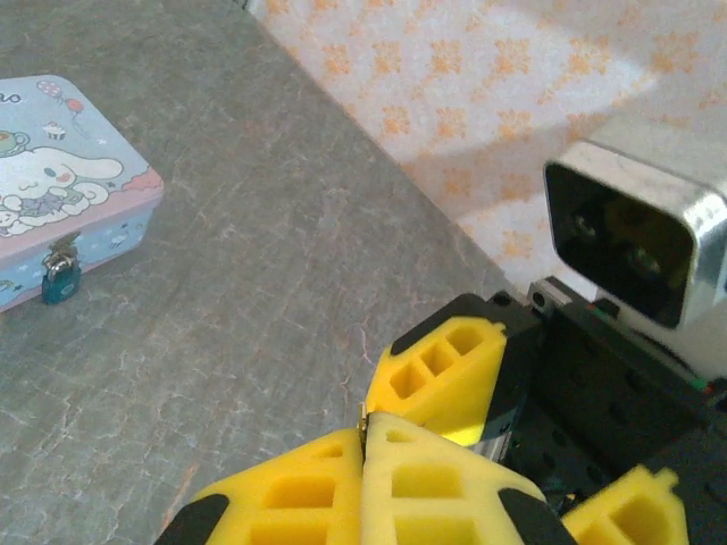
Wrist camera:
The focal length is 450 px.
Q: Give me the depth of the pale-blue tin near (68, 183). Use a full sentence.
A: The pale-blue tin near (68, 183) sits 30.3 cm from the camera.
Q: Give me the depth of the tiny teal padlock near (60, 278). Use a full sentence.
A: The tiny teal padlock near (60, 278) sits 31.2 cm from the camera.
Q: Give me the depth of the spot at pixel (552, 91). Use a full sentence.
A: The spot at pixel (552, 91) sits 60.6 cm from the camera.
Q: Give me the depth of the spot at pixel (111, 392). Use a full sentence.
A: The spot at pixel (111, 392) sits 31.6 cm from the camera.
